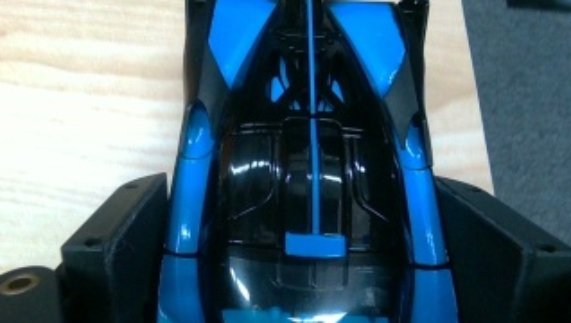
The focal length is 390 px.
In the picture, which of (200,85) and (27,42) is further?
(27,42)

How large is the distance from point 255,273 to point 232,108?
1.41 inches

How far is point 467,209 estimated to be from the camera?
0.254 feet

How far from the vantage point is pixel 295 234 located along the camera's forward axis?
0.256ft

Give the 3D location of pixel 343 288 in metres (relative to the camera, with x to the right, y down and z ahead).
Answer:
(0.011, 0.025, 0.076)

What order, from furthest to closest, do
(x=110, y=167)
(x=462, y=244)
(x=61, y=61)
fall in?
(x=61, y=61)
(x=110, y=167)
(x=462, y=244)

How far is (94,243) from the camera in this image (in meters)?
0.062

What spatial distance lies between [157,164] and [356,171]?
99 mm

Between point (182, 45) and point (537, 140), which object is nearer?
point (182, 45)

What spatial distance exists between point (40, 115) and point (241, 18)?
0.118 m

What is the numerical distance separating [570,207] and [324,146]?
0.977 metres

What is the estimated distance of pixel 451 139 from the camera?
0.175 metres

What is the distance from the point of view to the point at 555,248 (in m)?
0.064

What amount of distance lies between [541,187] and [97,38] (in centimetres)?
94.7

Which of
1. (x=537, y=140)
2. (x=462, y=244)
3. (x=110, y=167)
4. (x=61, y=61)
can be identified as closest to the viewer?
(x=462, y=244)

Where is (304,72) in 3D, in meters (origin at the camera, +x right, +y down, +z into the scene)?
(0.004, -0.020, 0.091)

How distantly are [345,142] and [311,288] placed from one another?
1.24 inches

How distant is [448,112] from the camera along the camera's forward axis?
182 mm

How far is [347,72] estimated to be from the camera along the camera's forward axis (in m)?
0.092

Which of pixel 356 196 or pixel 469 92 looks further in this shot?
pixel 469 92

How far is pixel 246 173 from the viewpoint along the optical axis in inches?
3.26

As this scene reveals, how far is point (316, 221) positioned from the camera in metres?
0.079

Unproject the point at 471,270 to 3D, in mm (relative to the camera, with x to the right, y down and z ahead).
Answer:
(35, 21, 75)
